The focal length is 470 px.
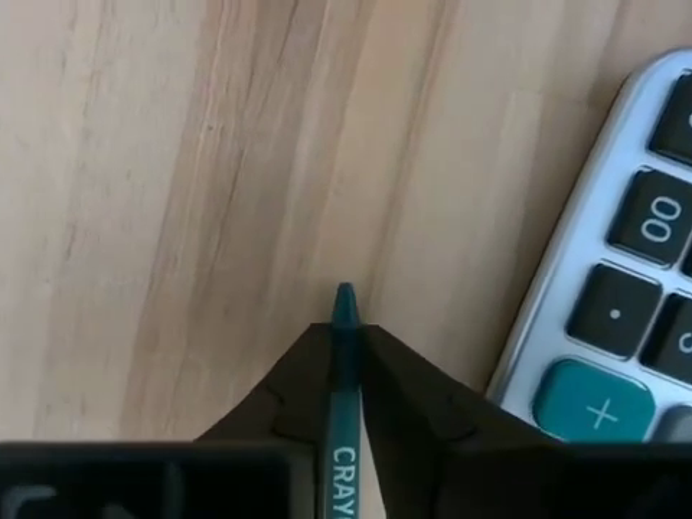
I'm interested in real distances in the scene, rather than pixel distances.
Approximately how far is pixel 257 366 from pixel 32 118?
7.4 centimetres

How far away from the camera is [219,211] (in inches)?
4.06

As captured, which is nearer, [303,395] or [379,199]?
[303,395]

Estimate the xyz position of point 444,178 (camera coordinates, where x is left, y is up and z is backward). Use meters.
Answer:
(-0.023, 0.019, -0.111)

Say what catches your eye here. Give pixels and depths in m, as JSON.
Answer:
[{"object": "teal crayon", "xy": [343, 378], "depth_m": 0.103}]

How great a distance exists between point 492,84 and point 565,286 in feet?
0.159

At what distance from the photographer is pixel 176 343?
0.105 metres

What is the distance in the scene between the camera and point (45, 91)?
9.4 centimetres

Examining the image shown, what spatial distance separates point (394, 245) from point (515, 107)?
0.043 meters

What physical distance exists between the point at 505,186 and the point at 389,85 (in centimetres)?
3.6

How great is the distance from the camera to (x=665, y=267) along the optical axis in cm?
10.5

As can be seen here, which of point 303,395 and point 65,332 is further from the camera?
point 65,332

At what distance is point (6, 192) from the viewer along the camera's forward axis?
0.095 meters

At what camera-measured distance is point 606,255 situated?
0.105m

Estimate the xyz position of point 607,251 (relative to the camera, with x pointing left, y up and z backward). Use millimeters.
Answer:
(-56, 2, -105)

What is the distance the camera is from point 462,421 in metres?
0.064

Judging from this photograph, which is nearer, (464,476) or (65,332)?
(464,476)

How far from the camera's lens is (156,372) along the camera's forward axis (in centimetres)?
10.4
